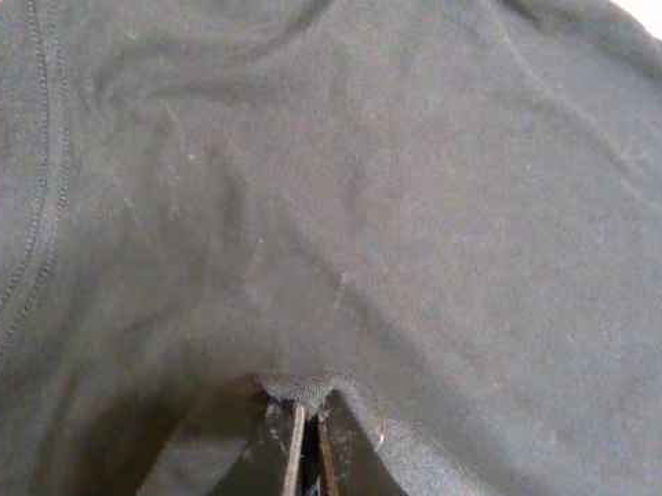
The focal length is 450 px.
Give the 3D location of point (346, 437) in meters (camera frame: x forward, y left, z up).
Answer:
(0.069, -0.002, -0.029)

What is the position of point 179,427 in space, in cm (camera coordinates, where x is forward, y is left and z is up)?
(17.8, 6.1, -7.3)

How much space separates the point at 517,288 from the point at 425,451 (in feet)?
0.325

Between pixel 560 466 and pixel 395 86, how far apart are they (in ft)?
0.718

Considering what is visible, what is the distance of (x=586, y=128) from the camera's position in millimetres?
285

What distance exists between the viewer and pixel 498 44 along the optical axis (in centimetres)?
27.3

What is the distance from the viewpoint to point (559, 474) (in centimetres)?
23.5

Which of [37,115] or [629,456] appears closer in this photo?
[37,115]

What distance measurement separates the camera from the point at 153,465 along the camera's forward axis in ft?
0.565

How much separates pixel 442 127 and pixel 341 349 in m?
0.133

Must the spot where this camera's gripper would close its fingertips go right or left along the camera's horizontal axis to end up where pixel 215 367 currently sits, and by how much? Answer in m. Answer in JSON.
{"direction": "left", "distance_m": 0.044}

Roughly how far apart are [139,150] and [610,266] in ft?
0.878

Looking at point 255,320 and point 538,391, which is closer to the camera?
point 255,320

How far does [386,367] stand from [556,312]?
108 mm

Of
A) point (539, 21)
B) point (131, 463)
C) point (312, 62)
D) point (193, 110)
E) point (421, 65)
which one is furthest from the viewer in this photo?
point (539, 21)

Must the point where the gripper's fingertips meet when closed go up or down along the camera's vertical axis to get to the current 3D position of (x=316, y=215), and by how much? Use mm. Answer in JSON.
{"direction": "up", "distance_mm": 49}

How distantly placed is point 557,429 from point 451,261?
0.106 meters

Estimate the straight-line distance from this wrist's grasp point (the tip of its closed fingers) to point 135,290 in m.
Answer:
0.115

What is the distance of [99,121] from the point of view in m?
0.189

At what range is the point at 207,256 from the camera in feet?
0.636

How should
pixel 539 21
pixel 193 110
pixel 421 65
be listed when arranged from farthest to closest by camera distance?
pixel 539 21
pixel 421 65
pixel 193 110

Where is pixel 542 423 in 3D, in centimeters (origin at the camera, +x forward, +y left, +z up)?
(23.7, -11.0, -9.2)

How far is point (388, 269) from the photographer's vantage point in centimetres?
22.2

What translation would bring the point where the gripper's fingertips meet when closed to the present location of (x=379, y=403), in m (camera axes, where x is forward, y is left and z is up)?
(0.114, -0.027, -0.038)

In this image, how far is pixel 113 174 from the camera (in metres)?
0.187

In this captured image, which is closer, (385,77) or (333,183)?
(333,183)

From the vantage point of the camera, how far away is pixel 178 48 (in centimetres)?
20.6
